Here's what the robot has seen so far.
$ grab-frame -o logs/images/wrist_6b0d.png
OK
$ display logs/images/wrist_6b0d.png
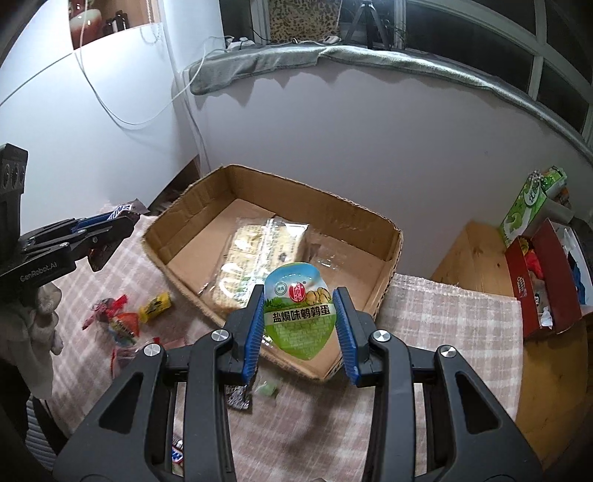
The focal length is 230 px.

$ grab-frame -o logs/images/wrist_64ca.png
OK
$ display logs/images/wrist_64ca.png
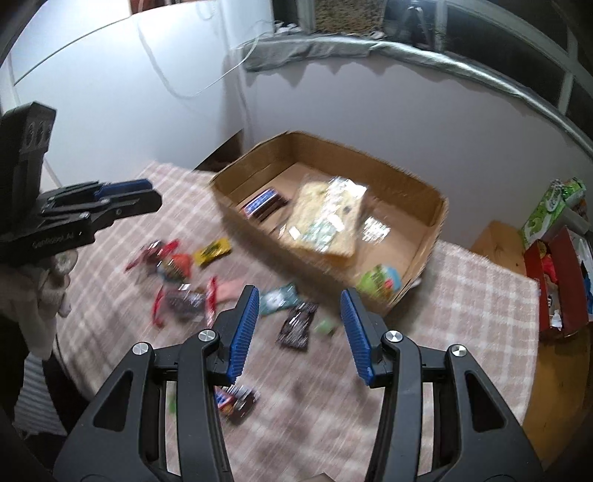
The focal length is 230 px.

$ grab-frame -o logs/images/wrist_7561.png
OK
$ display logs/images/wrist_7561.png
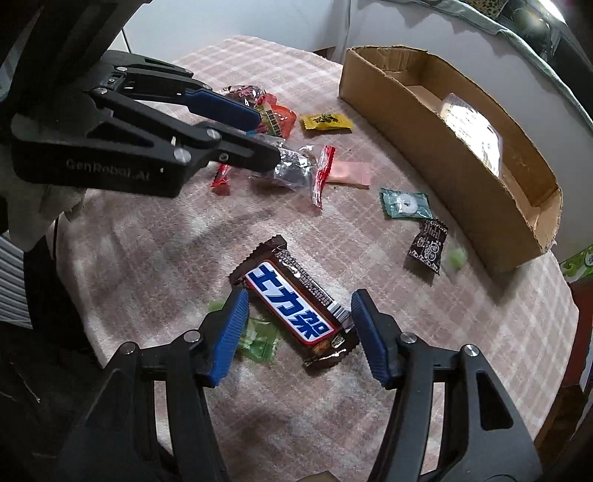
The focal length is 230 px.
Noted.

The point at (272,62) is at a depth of 25.9 cm.
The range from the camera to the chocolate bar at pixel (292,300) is 11.7 cm.
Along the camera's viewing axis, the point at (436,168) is 15.8 cm out.
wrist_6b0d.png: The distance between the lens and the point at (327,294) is 11.2 cm.
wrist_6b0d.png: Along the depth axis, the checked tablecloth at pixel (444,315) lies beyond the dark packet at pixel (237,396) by 3.9 cm.
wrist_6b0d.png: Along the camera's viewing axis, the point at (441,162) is 50.7 cm out.
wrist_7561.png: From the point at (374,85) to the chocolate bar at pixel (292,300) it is 19.0 cm.
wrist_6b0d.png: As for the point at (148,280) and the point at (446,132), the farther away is the point at (446,132).
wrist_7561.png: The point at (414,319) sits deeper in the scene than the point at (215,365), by 6.9 cm.
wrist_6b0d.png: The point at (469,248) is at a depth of 56.3 cm.
